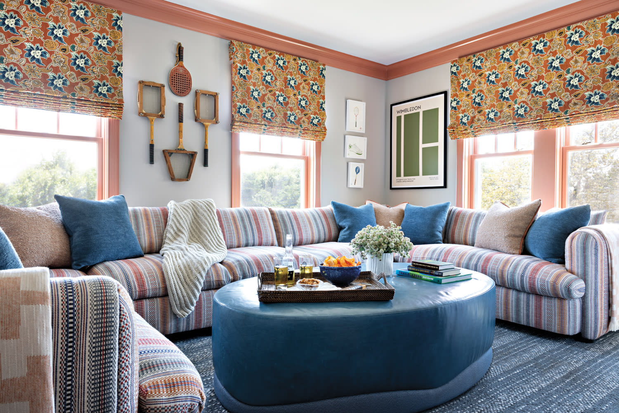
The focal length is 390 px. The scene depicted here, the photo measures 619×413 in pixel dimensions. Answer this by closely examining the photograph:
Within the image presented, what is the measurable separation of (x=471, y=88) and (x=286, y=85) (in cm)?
205

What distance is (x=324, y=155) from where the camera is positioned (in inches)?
185

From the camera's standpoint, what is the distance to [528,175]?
3939 mm

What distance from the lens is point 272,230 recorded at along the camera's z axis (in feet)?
12.2

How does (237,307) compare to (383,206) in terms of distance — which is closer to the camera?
(237,307)

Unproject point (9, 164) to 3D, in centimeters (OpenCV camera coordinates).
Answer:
(-235, -33, 306)

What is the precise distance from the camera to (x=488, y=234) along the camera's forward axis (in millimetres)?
3377

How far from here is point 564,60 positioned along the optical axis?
358 cm

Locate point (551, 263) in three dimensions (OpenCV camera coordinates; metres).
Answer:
(1.75, 0.41, 2.81)

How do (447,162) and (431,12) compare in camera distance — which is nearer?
(431,12)

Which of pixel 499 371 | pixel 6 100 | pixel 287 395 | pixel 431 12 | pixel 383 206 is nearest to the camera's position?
pixel 287 395

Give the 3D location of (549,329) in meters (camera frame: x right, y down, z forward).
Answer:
(1.63, 0.84, 2.65)

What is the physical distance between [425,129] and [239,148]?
227cm

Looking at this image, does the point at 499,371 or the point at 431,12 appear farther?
the point at 431,12

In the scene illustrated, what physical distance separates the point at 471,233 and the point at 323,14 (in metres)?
2.55

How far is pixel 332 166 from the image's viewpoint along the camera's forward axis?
15.7 ft

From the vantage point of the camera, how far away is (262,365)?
58.1 inches

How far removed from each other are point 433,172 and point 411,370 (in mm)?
3466

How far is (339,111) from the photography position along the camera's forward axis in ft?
15.8

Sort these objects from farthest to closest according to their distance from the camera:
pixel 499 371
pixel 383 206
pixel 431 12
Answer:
1. pixel 383 206
2. pixel 431 12
3. pixel 499 371

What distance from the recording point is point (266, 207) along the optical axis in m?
3.91

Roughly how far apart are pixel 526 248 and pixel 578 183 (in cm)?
99

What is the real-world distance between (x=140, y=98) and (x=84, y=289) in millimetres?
3014
